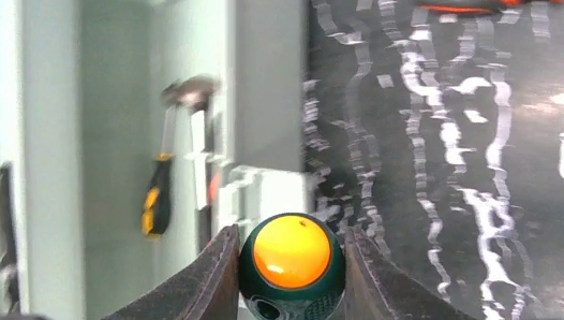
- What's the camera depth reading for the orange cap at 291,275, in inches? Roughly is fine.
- 5 inches or so.
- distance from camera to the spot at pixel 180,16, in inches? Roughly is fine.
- The camera is 18 inches from the spot at pixel 180,16.
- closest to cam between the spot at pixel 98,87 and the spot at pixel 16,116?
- The closer one is the spot at pixel 16,116.
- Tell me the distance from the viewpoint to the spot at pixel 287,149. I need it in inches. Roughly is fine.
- Roughly 14 inches from the viewpoint.
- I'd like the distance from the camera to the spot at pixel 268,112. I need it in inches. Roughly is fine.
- That's 13 inches.
